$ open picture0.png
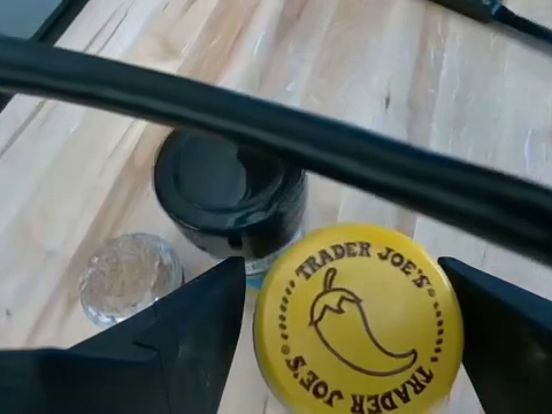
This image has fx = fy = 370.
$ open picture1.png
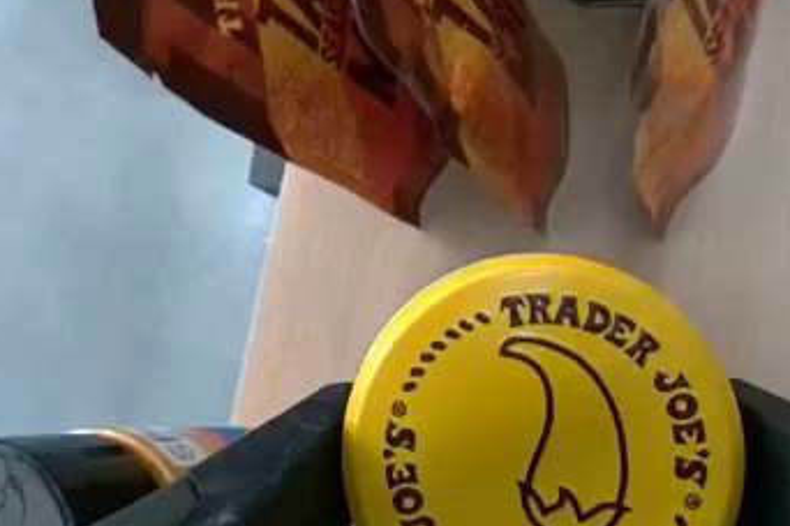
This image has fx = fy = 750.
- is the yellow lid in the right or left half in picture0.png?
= right
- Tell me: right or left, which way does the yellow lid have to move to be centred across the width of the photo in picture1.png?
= left
